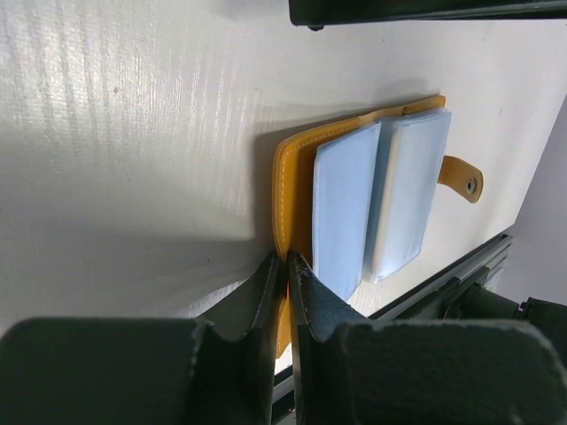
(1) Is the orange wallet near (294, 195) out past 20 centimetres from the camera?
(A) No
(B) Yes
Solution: (A)
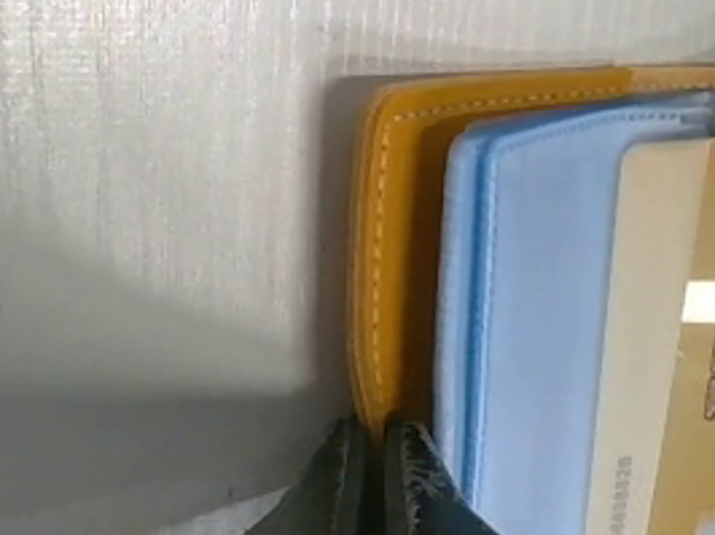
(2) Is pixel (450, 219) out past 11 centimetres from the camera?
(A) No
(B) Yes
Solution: (B)
